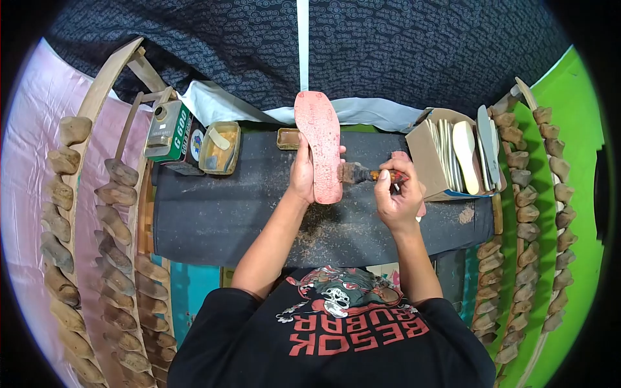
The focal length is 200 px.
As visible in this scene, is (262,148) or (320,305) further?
(262,148)

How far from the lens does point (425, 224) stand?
24.70 inches

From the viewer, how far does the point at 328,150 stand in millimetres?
393

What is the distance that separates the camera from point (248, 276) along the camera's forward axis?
1.227ft

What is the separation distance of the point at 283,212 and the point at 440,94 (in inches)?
32.44

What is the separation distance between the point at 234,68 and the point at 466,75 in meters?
0.884

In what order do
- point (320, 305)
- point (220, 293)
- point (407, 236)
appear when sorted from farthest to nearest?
point (220, 293) > point (407, 236) > point (320, 305)

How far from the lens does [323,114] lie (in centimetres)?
38.7

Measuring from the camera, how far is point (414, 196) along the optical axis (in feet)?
0.832

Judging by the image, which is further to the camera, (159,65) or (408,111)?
(408,111)

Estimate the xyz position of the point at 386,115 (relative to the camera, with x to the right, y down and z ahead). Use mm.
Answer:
(399, -389, 865)

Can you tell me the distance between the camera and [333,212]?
630 millimetres

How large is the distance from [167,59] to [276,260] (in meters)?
0.806

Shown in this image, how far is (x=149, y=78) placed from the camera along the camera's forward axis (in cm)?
45.8

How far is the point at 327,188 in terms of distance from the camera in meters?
0.398

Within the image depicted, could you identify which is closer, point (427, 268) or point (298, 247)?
point (427, 268)

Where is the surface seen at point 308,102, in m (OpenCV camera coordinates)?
(0.007, -0.194, 0.386)

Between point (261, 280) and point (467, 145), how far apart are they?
2.362 ft

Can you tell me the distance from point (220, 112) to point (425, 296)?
974 mm

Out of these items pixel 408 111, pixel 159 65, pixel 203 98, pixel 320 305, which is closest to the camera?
pixel 320 305

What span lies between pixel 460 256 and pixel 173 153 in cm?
140.3

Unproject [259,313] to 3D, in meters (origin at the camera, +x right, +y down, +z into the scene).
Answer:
(-0.069, 0.180, 0.259)

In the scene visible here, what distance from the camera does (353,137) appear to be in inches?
26.74
